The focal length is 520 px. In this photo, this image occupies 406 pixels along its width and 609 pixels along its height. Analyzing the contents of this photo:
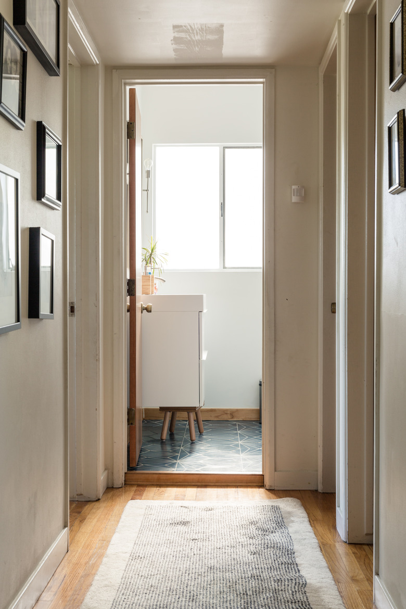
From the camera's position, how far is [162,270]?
425 cm

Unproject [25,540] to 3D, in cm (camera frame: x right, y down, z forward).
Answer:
(-53, 71, 155)

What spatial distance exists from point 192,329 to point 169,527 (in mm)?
1377

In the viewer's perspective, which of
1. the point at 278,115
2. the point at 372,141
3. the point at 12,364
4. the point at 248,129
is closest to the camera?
the point at 12,364

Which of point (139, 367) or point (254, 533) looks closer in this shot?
point (254, 533)

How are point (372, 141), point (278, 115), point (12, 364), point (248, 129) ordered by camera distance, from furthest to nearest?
point (248, 129) > point (278, 115) > point (372, 141) > point (12, 364)

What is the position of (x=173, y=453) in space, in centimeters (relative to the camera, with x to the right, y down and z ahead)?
(-19, 94, 325)

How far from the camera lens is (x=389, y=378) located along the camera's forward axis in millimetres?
1552

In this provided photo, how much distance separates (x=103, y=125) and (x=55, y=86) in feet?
2.69

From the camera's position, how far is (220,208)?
427 centimetres

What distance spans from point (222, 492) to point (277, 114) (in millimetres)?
1980

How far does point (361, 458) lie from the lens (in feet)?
6.84

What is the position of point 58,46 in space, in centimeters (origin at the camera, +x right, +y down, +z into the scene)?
(-52, -92, 184)

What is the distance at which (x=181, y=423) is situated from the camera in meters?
4.10

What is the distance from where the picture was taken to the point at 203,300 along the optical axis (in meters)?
3.39

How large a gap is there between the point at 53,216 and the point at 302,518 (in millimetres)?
1662

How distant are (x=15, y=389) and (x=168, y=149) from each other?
3.21 meters

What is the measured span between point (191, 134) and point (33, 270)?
298 centimetres

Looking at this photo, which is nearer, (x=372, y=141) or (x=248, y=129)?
(x=372, y=141)

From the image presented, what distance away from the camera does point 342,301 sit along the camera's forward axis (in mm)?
2166

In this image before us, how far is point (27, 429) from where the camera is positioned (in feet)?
5.18

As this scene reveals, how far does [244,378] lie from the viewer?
4195 millimetres

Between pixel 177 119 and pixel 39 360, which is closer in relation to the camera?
pixel 39 360
